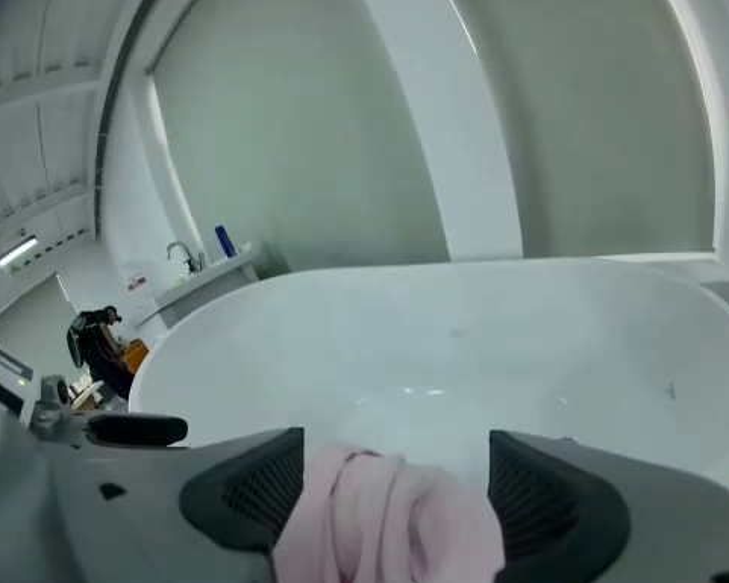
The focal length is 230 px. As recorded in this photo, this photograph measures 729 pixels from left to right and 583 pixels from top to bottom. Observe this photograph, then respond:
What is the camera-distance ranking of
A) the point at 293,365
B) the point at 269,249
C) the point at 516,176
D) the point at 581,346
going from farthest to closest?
the point at 269,249
the point at 293,365
the point at 516,176
the point at 581,346

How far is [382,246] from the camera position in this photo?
0.893 meters

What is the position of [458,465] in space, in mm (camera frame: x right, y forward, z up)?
(247, 477, -464)

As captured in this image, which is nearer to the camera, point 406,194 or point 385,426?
point 385,426

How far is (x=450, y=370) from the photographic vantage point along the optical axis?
2.184ft

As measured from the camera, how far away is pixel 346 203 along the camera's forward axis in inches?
34.79

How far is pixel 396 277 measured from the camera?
0.710 m

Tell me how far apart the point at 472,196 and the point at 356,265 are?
55.7cm

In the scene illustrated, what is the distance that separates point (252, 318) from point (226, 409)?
0.323m

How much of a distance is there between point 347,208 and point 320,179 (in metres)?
0.166

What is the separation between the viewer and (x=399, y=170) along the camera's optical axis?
741 mm

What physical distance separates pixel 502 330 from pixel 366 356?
0.453 meters

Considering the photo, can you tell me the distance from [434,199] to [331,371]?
70.3 centimetres

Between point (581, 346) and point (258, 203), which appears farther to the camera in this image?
point (258, 203)

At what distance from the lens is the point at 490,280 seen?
0.571 m

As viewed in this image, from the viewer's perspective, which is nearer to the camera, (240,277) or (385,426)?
(385,426)

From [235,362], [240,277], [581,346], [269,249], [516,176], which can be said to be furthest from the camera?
[269,249]

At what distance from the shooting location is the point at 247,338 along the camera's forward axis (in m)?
0.759

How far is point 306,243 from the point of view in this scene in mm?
1058

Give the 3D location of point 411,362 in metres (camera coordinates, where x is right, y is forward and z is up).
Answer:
(0.154, 0.721, -0.235)

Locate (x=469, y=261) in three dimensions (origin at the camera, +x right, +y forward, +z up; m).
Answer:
(0.298, 0.618, 0.092)

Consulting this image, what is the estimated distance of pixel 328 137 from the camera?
2.611ft

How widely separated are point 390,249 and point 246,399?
2.424 ft
